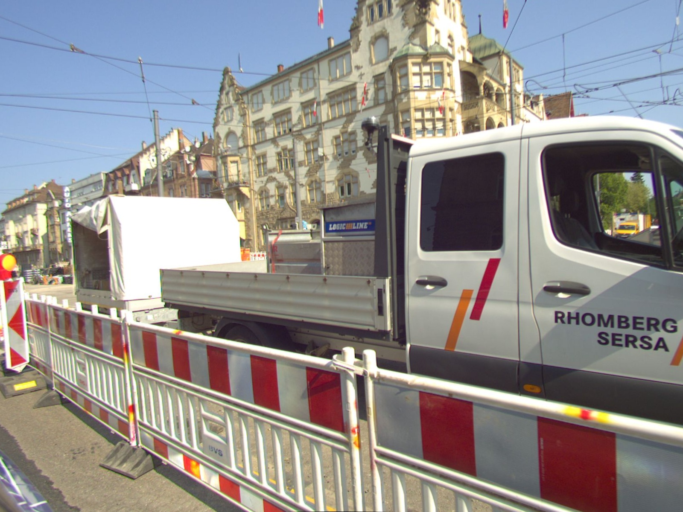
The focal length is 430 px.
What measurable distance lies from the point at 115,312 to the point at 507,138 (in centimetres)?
661

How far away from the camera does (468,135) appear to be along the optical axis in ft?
9.67

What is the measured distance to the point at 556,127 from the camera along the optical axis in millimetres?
2574

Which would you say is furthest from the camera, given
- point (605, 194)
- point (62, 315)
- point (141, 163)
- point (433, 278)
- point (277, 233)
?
point (141, 163)

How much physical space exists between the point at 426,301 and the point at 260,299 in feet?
5.68

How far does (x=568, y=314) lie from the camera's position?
2424 mm

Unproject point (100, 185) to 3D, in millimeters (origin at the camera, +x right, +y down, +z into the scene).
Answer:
(-42806, -12193, 75535)

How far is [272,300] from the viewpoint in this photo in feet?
13.0

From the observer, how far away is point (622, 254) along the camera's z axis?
7.76 feet

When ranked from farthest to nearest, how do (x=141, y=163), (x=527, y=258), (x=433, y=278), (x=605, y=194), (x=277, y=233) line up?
(x=141, y=163), (x=277, y=233), (x=433, y=278), (x=527, y=258), (x=605, y=194)

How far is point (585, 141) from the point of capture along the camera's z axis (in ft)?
7.90

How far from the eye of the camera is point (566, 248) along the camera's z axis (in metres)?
2.50

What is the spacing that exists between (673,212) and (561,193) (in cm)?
55

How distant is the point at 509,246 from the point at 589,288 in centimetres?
50

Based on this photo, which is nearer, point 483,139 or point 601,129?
point 601,129

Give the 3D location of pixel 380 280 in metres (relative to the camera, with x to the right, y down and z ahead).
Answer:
(0.29, 0.18, 3.23)

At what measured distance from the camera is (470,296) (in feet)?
9.44

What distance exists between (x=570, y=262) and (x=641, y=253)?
13.7 inches

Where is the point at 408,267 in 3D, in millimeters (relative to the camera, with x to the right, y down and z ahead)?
(510, 88, 3236)

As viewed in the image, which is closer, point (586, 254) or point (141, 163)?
point (586, 254)

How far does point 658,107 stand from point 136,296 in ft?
22.0

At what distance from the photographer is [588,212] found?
7.80ft
